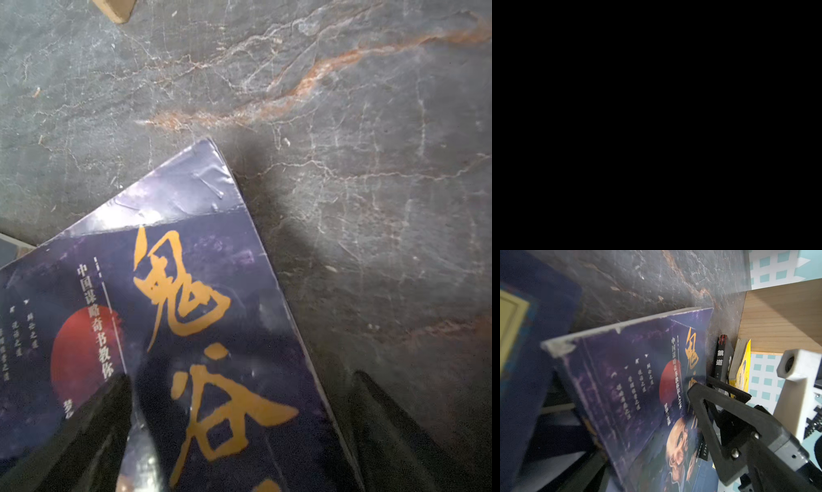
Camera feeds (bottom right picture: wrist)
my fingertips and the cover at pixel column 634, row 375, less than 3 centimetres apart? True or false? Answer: false
